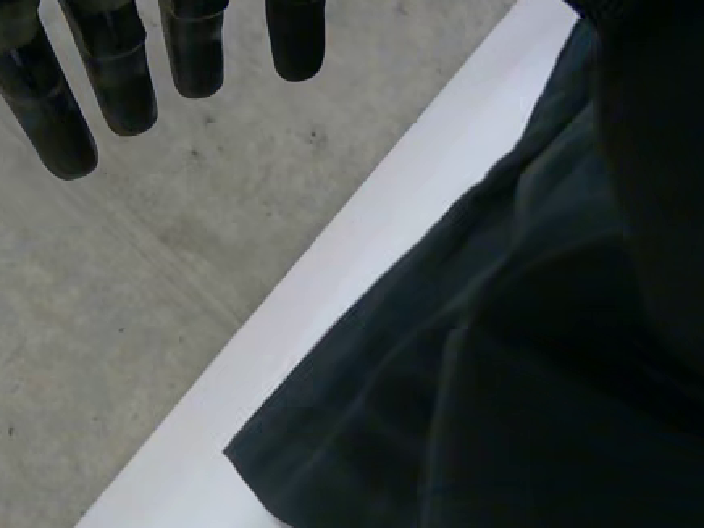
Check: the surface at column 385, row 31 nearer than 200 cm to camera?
Yes

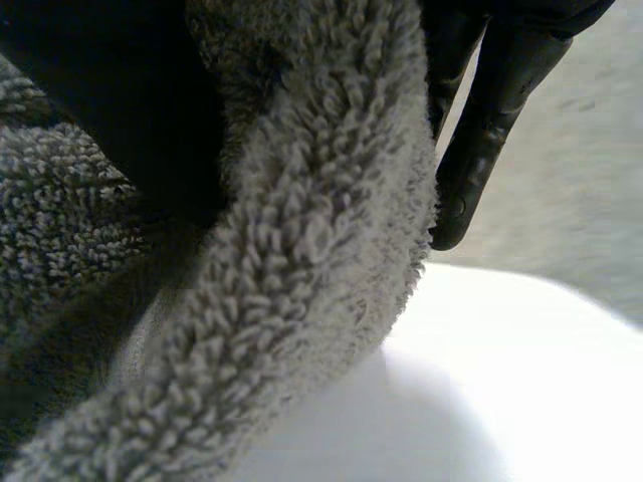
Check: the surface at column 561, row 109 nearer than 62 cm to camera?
Yes

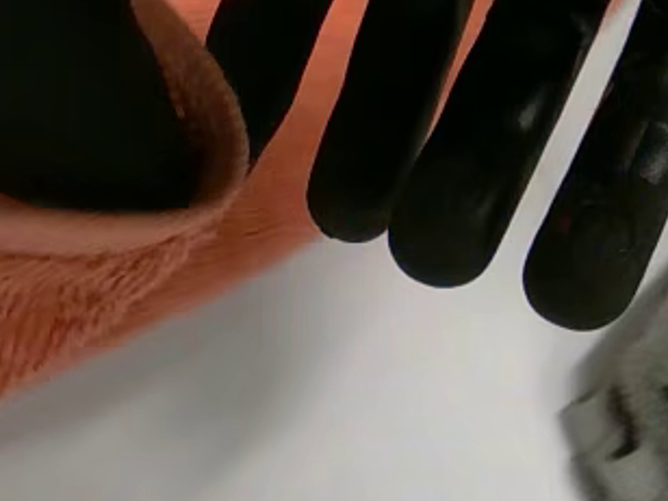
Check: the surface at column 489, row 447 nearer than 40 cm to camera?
Yes

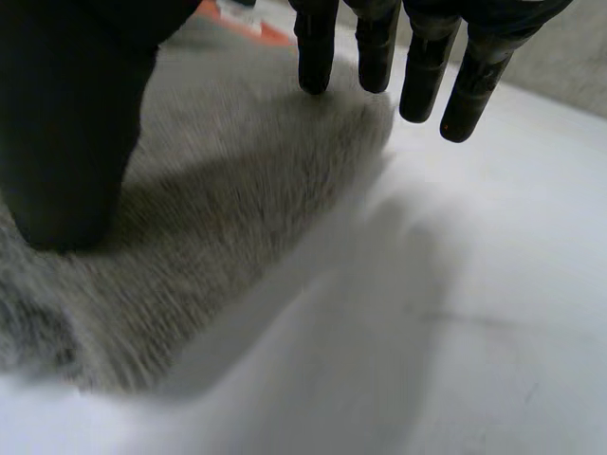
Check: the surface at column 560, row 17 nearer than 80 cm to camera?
Yes

